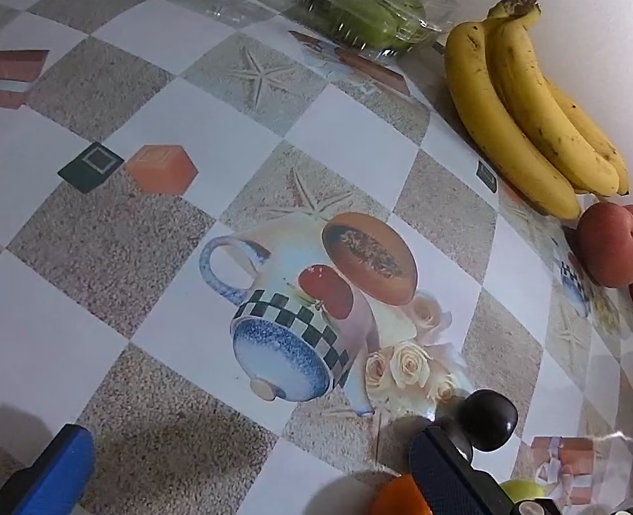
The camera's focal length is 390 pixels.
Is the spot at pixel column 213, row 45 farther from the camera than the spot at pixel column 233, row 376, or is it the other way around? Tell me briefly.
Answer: The spot at pixel column 213, row 45, I'd say.
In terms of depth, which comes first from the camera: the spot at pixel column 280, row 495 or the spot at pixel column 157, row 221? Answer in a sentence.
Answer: I'd say the spot at pixel column 280, row 495.
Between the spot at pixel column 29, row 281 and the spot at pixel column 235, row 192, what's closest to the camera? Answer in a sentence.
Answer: It looks like the spot at pixel column 29, row 281 is nearer.
